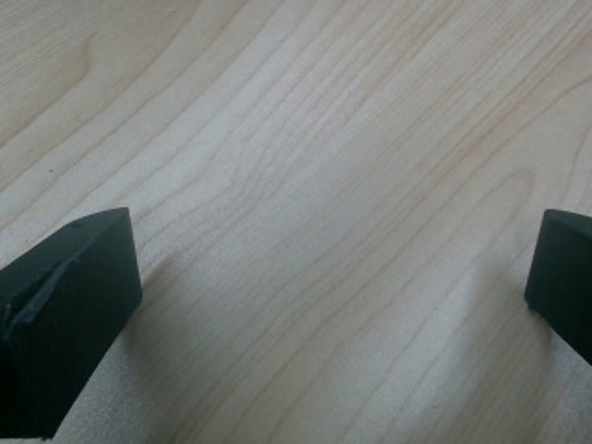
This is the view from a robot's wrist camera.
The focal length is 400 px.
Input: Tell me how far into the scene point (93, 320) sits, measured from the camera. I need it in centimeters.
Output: approx. 7.5 cm
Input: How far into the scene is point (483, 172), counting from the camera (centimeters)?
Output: approx. 15.0 cm
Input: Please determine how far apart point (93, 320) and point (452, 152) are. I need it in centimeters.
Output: approx. 13.2 cm
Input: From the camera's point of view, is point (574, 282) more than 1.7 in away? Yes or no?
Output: yes
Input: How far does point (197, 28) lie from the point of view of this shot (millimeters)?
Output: approx. 168 mm
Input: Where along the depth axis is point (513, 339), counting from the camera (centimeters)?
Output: approx. 13.1 cm
